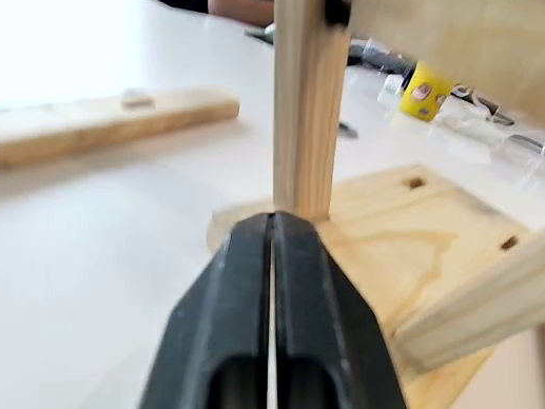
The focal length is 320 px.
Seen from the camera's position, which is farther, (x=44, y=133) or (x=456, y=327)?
(x=44, y=133)

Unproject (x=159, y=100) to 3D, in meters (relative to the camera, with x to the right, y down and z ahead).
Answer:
(-0.093, -0.086, 0.264)

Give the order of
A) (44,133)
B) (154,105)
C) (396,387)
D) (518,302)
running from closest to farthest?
(396,387) → (518,302) → (44,133) → (154,105)

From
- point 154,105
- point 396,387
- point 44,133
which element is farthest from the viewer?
point 154,105

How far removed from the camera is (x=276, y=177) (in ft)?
0.611

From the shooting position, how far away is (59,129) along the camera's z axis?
19.3cm

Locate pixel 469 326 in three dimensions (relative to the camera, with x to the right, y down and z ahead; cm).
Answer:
(7.3, 4.5, 12.0)

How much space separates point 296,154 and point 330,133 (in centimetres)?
2.2

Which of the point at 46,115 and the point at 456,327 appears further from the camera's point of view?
the point at 46,115

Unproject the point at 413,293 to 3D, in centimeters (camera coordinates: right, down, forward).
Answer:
(7.7, 4.9, 17.7)

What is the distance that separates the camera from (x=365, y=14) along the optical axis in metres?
0.117

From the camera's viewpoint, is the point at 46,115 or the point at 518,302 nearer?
the point at 518,302

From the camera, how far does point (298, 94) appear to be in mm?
149

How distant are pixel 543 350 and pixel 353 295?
190 millimetres

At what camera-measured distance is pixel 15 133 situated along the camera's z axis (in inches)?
6.98

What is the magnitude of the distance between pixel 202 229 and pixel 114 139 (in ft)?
0.336

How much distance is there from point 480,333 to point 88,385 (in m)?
0.141

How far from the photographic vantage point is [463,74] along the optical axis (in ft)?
0.331

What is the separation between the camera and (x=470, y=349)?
124mm

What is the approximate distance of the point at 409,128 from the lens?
20.69 inches

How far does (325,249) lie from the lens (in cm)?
7.7

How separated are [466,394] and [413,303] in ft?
0.146

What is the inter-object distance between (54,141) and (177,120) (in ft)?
0.320
